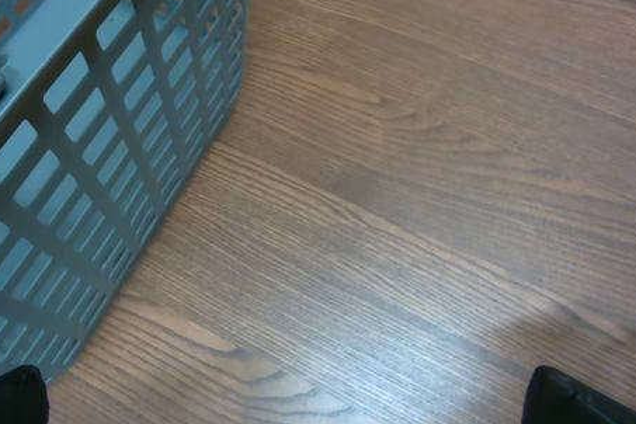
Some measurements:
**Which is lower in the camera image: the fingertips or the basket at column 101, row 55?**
The fingertips.

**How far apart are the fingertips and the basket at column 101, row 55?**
16.6 cm.

